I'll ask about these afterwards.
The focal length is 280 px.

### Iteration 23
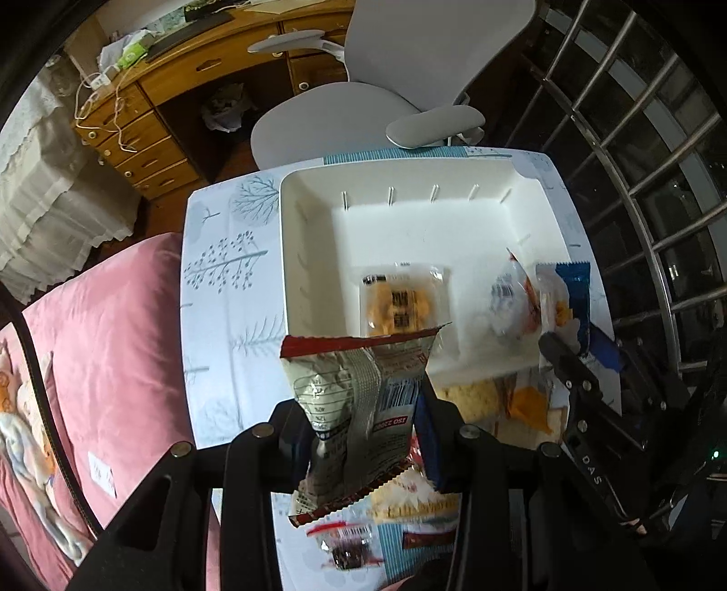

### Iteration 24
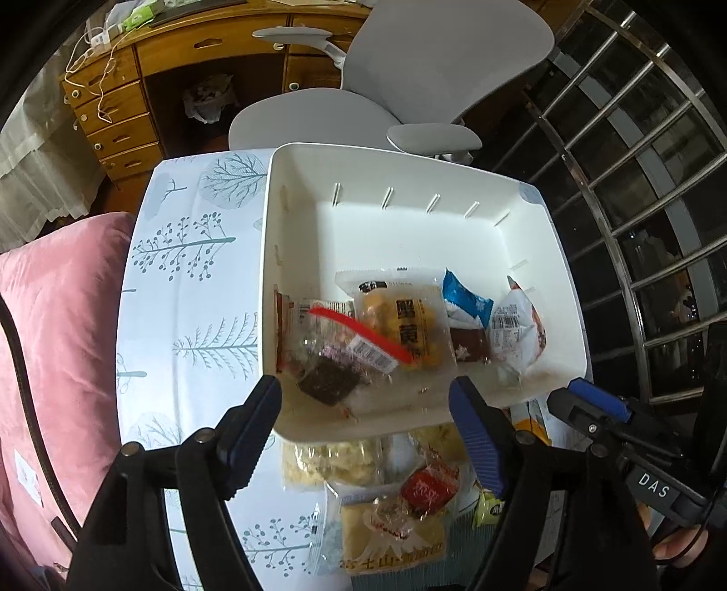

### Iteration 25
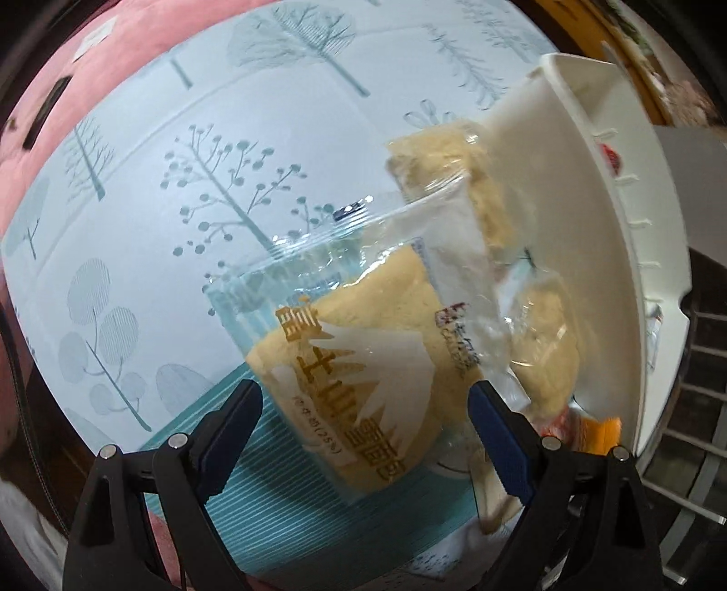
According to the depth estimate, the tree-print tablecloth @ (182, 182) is 12.0 centimetres from the camera.
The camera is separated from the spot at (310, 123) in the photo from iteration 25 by 13.4 centimetres.
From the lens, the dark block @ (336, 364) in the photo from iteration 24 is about 21.9 centimetres away.
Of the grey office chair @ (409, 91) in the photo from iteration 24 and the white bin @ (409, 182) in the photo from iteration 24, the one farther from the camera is the grey office chair.
